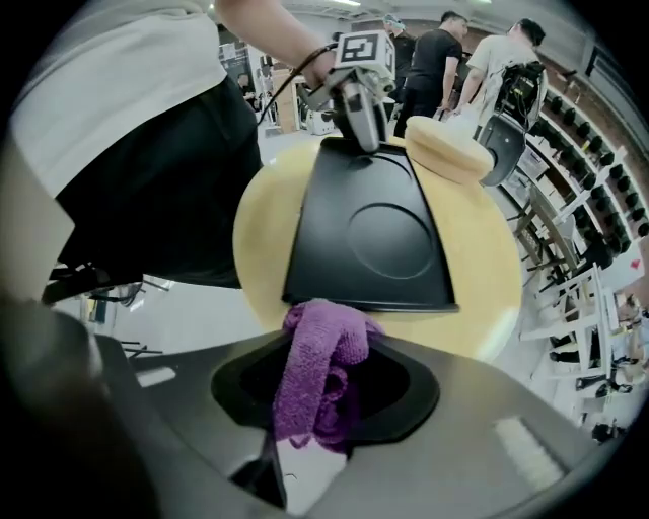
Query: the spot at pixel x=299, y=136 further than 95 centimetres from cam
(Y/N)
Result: Y
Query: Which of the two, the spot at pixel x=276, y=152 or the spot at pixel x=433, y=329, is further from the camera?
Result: The spot at pixel x=276, y=152
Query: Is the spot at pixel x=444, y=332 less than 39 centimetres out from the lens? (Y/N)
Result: Y
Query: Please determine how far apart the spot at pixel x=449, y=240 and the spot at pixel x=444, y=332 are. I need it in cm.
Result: Roughly 15.5 centimetres
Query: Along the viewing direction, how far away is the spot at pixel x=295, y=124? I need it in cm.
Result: Roughly 186.9 centimetres
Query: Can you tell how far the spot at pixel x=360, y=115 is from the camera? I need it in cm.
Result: Roughly 16.7 centimetres
